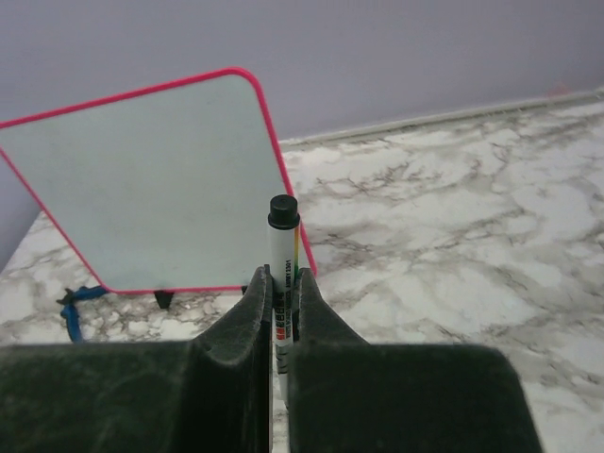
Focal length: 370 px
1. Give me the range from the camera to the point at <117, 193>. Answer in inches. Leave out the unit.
17.7
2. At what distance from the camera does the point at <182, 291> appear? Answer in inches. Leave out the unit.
21.5
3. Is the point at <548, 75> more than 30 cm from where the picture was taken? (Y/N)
Y
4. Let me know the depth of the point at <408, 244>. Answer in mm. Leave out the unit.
501
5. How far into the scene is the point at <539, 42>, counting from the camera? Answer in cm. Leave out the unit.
53.0
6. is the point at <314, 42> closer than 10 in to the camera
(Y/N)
N
